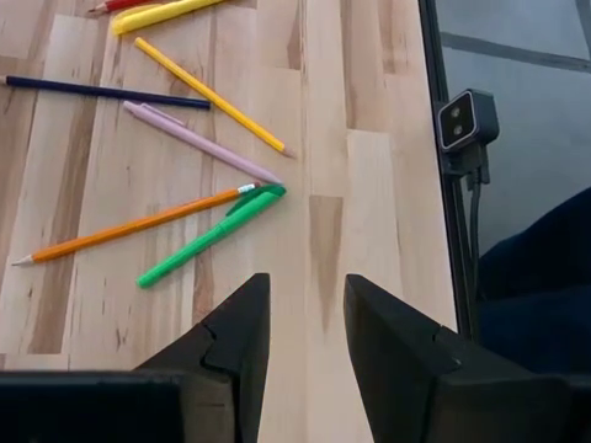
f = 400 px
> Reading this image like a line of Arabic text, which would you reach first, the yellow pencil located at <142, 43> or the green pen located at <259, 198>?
the green pen
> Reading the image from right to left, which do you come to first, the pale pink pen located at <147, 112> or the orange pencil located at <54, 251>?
the pale pink pen
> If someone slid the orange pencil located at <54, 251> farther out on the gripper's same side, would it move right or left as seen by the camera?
left
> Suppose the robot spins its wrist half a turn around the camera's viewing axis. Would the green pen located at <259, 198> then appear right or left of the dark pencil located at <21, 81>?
left
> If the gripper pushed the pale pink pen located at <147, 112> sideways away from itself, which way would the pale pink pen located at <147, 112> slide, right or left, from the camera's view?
left
